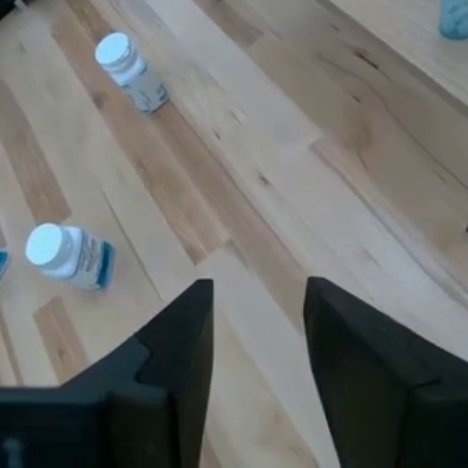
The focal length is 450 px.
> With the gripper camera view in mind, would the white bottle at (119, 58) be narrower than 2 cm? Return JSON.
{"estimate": false}
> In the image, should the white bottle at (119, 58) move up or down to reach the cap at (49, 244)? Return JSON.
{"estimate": "down"}
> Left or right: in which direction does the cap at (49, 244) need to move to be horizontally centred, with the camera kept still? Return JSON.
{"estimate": "right"}
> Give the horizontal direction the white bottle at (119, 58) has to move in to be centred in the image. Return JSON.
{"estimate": "right"}
